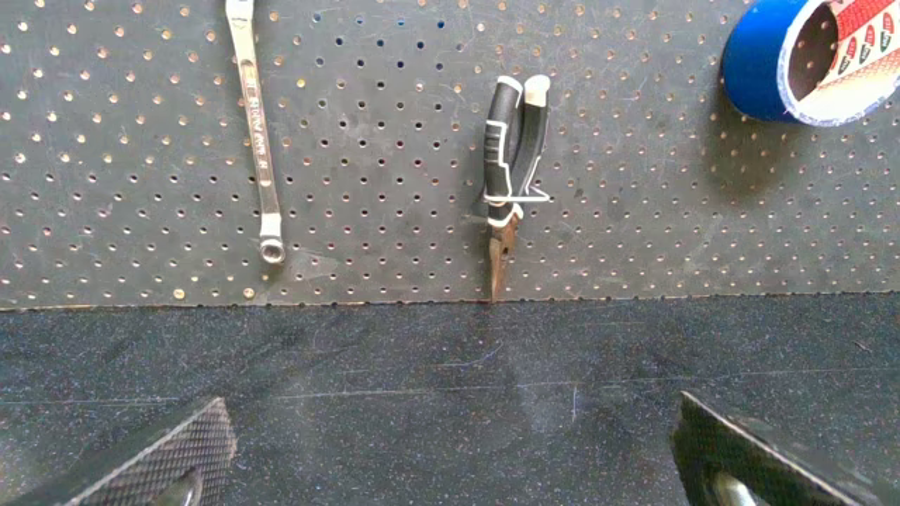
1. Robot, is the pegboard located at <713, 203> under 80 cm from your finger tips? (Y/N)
Y.
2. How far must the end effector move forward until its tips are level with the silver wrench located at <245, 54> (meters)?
The silver wrench located at <245, 54>: 0.215 m.
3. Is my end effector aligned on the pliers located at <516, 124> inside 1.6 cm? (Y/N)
N.
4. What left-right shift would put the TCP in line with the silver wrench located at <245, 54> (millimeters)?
My estimate is 131 mm left.
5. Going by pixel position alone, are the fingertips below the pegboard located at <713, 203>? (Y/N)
Y.
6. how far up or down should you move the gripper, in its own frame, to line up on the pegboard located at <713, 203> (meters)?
The up/down move of the end effector in its own frame that lines it up with the pegboard located at <713, 203> is 0.051 m down.
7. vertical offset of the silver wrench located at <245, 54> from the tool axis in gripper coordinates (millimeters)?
Move 60 mm up.
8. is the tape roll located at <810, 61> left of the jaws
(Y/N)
N.
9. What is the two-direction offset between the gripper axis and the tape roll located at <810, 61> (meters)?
It's 0.239 m right and 0.054 m up in the gripper's frame.
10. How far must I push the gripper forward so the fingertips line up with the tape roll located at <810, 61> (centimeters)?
Looks like 28.8 cm.
